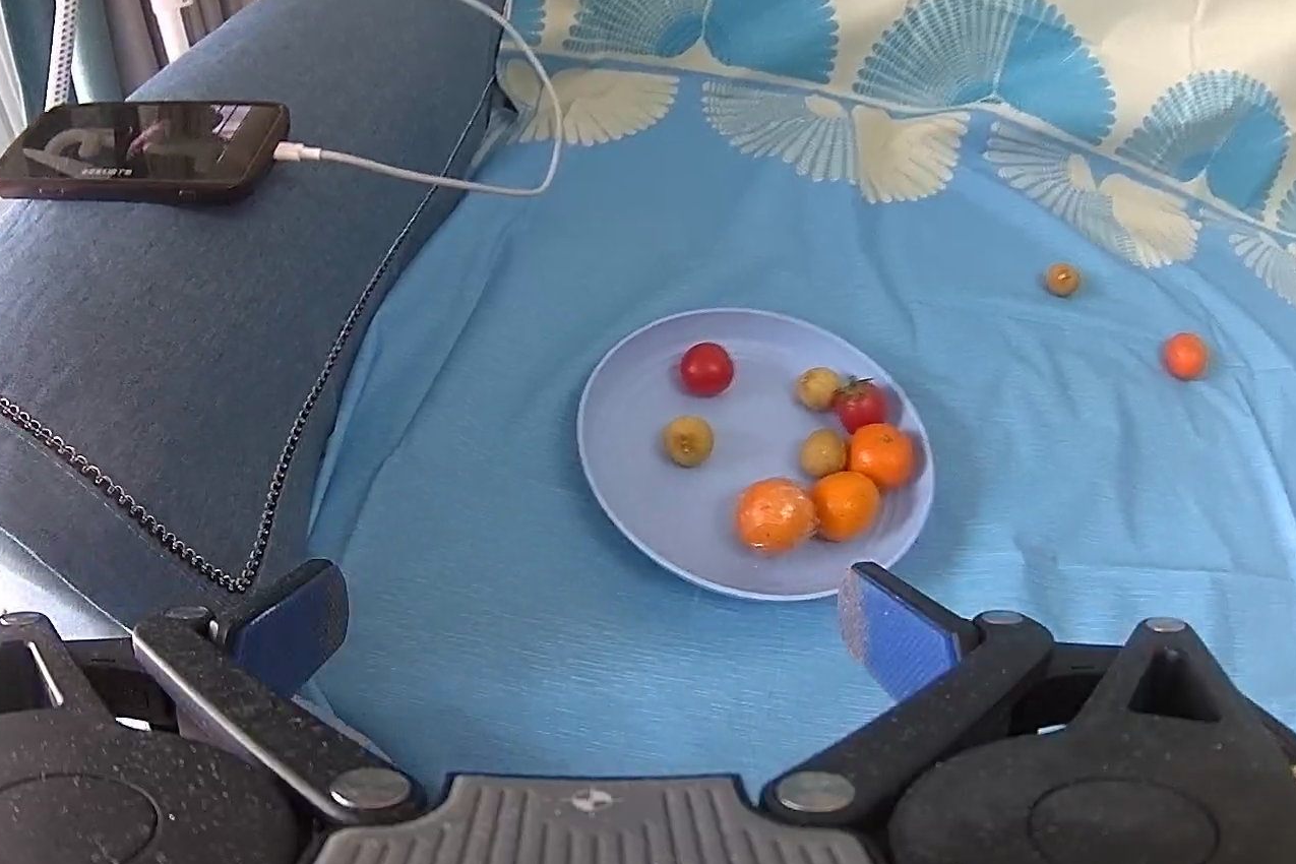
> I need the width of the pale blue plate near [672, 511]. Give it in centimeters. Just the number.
19.6
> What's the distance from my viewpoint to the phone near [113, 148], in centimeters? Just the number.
30.7
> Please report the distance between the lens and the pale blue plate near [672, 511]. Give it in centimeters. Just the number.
38.3
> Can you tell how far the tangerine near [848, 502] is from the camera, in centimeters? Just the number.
36.2
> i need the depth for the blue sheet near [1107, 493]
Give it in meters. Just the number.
0.395
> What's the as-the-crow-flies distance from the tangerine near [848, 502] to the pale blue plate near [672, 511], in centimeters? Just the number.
9.0
